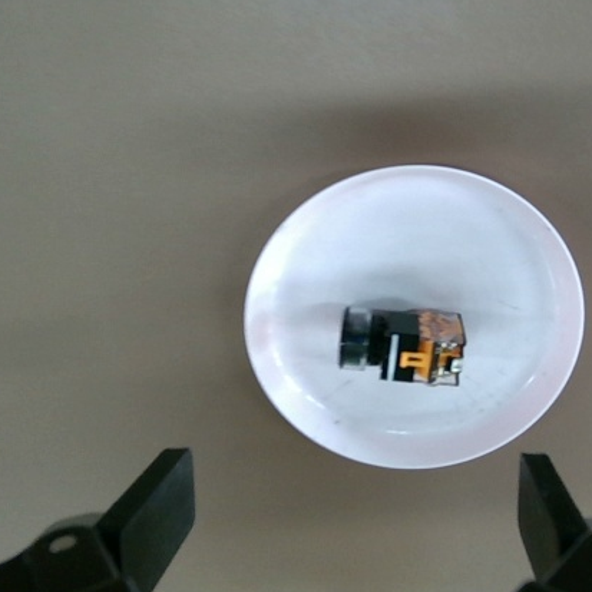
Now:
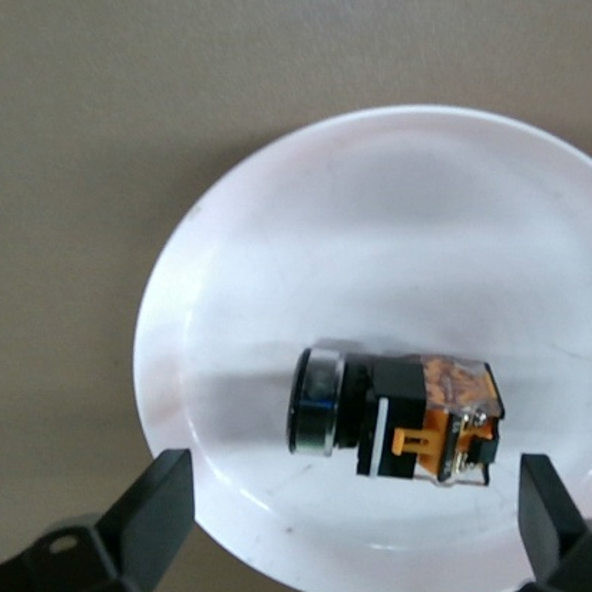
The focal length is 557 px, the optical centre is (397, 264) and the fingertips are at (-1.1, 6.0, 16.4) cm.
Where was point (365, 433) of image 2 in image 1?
[384, 355]
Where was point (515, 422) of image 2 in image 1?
[479, 350]
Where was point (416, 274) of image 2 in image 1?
[414, 259]
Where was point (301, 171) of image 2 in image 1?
[344, 199]
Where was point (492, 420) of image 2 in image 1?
[459, 346]
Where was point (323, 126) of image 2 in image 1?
[357, 177]
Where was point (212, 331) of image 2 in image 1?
[290, 296]
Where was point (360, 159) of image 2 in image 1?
[379, 191]
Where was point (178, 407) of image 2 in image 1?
[269, 345]
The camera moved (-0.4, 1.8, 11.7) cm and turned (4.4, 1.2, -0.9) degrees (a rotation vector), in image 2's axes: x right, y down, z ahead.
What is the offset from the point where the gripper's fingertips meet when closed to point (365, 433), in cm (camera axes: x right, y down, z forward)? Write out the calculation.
Match in image 1: (384, 355)
Lens distortion: small
With the camera's turn undone = (384, 355) rotated by (-4.4, -1.2, 0.9) degrees = (370, 399)
Parallax in y = 399 − 433 = -34 px
Pixels from centre = 399 − 264 = 135 px
Depth = (focal length × move down − pixels from centre × move ahead) / parallax = (557 × 1.8 − 135 × 11.7) / (-34) = (1002.6 − 1579.5) / (-34) = -576.9 / (-34) = 17.0 cm
Right of the camera = (x − centre x) × depth / focal length = (365 − 397) × 17.0 / 557 = -1.0 cm
Down from the camera = (y − centre y) × depth / focal length = (433 − 264) × 17.0 / 557 = 5.2 cm
From the fingertips = (right, down, depth) − fingertips = (-1.0, 5.2, 17.0) − (-1.1, 6.0, 16.4) = (0.1, -0.8, 0.6) cm
Between the fingers? maybe
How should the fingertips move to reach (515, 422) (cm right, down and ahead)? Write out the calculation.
Match in image 1: (479, 350)
Lens distortion: small
With the camera's turn undone = (479, 350) rotated by (-4.4, -1.2, 0.9) degrees = (467, 395)
Parallax in x = 467 − 515 = -48 px
Pixels from centre = 467 − 397 = 70 px
Depth = (focal length × move right − pixels from centre × move ahead) / parallax = (557 × (-0.4) − 70 × 11.7) / (-48) = (-222.8 − 819) / (-48) = -1041.8 / (-48) = 21.7 cm
Right of the camera = (x − centre x) × depth / focal length = (515 − 397) × 21.7 / 557 = 4.6 cm
Down from the camera = (y − centre y) × depth / focal length = (422 − 264) × 21.7 / 557 = 6.2 cm
From the fingertips = (right, down, depth) − fingertips = (4.6, 6.2, 21.7) − (-1.1, 6.0, 16.4) = (5.7, 0.2, 5.3) cm
Between the fingers? no
